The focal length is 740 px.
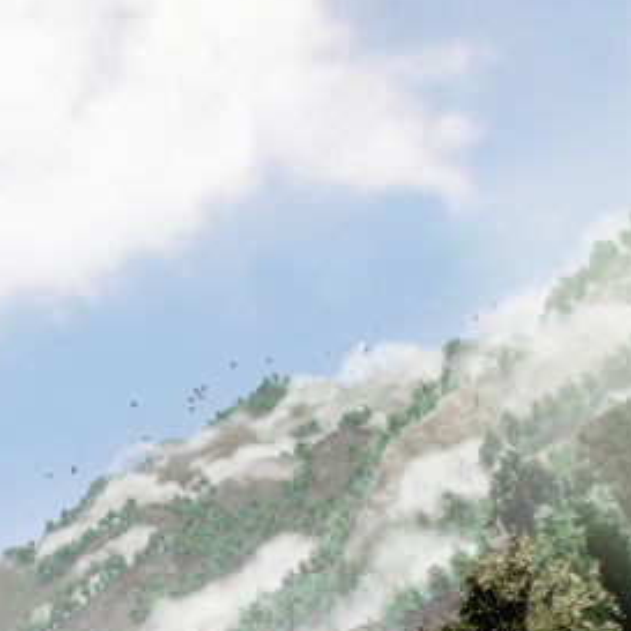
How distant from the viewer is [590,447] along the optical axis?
606 inches

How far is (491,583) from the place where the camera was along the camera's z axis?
2569cm

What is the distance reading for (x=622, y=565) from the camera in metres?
30.9

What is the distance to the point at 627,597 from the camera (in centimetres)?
3191

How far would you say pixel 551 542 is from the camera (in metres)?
33.1

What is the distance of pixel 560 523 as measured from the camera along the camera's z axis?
33.3 meters

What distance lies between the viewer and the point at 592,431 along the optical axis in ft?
50.5
